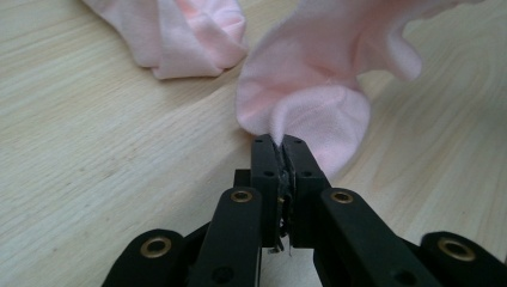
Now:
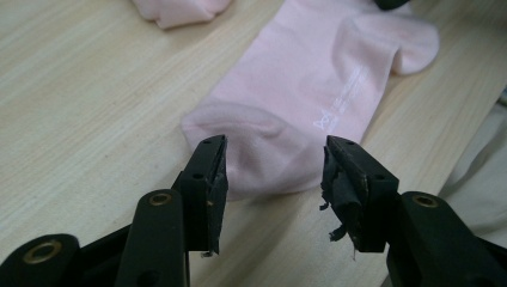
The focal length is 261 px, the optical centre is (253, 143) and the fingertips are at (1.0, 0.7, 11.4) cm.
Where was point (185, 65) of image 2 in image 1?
[183, 126]
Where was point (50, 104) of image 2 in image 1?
out of view
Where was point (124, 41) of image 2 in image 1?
[108, 88]
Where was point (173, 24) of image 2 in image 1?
[174, 76]
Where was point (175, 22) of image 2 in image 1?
[176, 73]
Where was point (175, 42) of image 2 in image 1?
[172, 96]
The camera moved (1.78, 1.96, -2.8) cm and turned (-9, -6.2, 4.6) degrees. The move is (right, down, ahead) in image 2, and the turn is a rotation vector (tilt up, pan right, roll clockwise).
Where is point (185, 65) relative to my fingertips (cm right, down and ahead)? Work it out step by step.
Match in image 1: (183, 126)
Lens distortion: small
Corrected for the turn = (183, 126) rotated by (9, 6.2, -4.6) degrees = (209, 90)
Shift in y = 90 - 65 = 25 px
Pixels from centre = 90 - 143 = -53 px
Depth = (focal length * move down - pixels from centre * move ahead) / shift = (261 * 1.96 - (-53) * (-2.8)) / 25 = (511.56 - 148.4) / 25 = 363.16 / 25 = 14.5 cm
Right of the camera = (x - centre x) * depth / focal length = (185 - 253) * 14.5 / 261 = -3.8 cm
Down from the camera = (y - centre y) * depth / focal length = (65 - 143) * 14.5 / 261 = -4.3 cm
From the fingertips = (right, down, depth) - fingertips = (-3.8, -4.3, 14.5) - (1.0, 0.7, 11.4) = (-4.8, -5.0, 3.1) cm
If I closed now, would that point be between the fingertips? no
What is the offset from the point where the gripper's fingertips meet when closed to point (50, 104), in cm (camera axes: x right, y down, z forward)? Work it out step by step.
Match in image 1: out of view, so can't triangulate
Depth by eye: about 13.2 cm
Right of the camera = (x - centre x) * depth / focal length = (50 - 253) * 13.2 / 261 = -10.3 cm
Down from the camera = (y - centre y) * depth / focal length = (104 - 143) * 13.2 / 261 = -2.0 cm
From the fingertips = (right, down, depth) - fingertips = (-10.3, -2.0, 13.2) - (1.0, 0.7, 11.4) = (-11.3, -2.7, 1.8) cm
If I closed now, would that point be between the fingertips? no
